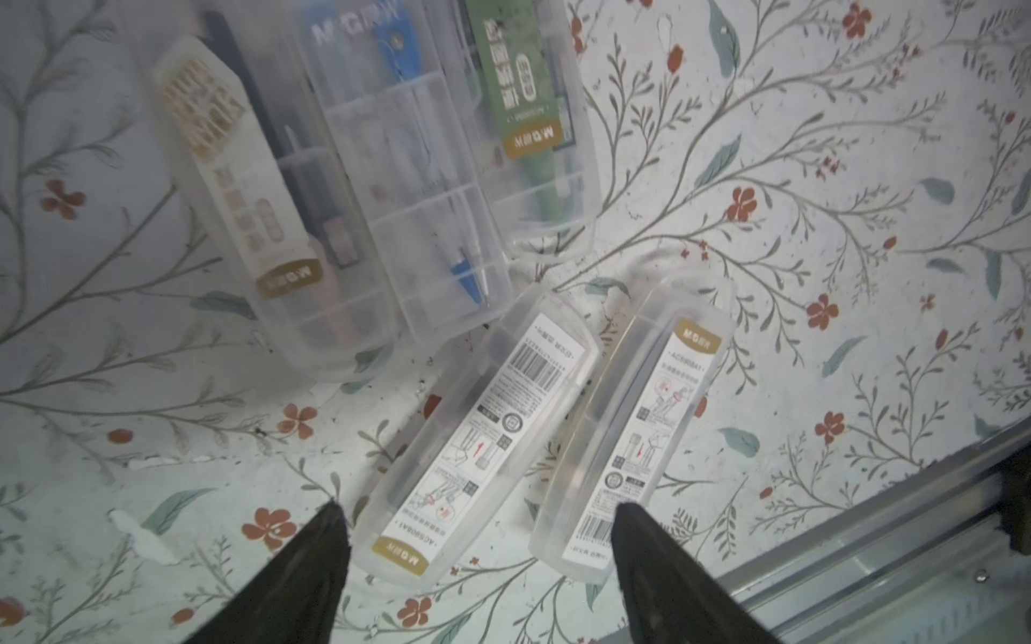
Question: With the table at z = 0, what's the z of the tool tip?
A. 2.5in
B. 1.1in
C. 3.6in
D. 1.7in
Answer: A. 2.5in

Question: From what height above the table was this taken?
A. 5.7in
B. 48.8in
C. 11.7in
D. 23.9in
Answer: A. 5.7in

